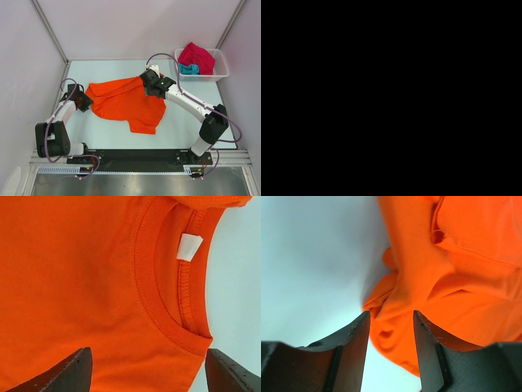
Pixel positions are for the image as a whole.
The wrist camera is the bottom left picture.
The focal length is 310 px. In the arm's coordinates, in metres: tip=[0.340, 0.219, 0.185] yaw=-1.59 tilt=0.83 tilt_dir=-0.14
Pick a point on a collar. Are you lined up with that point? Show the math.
Collar: pixel (166, 288)
Where the gripper would land, going straight down: (131, 327)
Offset right in the picture ≈ 0.036 m
Offset up in the picture ≈ 0.039 m
Picture right, in the arm's axes = (cos(yaw), sin(yaw)) = (cos(-1.59), sin(-1.59)) = (-0.019, -1.000)
Picture up, in the arm's axes = (-sin(yaw), cos(yaw)) = (1.000, -0.019)
Move = offset right · picture right + offset up · picture up = 0.036 · (-0.019, -1.000) + 0.039 · (1.000, -0.019) = (0.038, -0.037) m
New position = tip + move = (0.340, 0.219) + (0.038, -0.037) = (0.378, 0.182) m
Distance to move = √(0.038² + (-0.037)²) = 0.053 m
Lined up (within 0.02 m)? 0.053 ≥ 0.02, so no
